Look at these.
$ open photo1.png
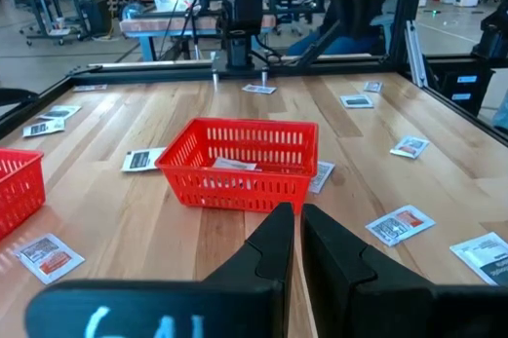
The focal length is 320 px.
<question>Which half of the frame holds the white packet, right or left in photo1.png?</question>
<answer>left</answer>
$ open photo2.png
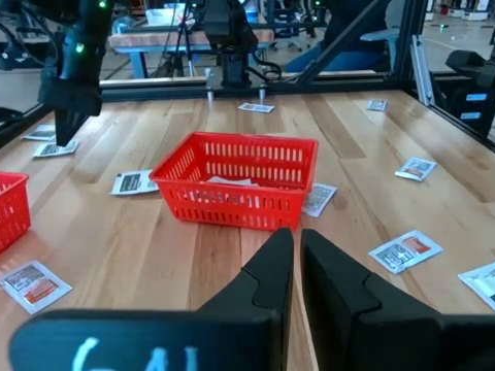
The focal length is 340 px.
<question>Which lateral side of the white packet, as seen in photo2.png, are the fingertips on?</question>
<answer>right</answer>
